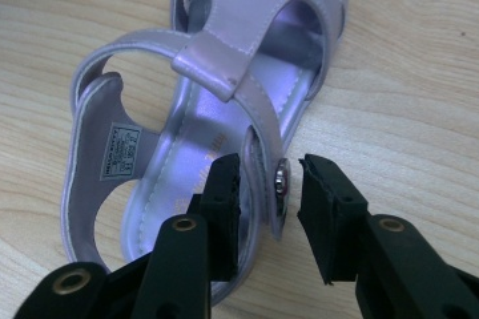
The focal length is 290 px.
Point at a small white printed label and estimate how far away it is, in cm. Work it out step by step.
Location: (121, 152)
Edge pixels: (116, 178), (125, 126)
Size in the image = sqrt((125 - 116)^2 + (178 - 126)^2) = 53 px
True size ≈ 2.0 cm
Distance from the camera = focal length * true size / size in the image = 290 * 2.0 / 53 = 10.9 cm
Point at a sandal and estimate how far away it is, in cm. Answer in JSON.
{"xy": [248, 49], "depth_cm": 8.5}
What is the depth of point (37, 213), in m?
0.14
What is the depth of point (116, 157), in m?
0.10
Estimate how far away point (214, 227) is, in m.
0.07
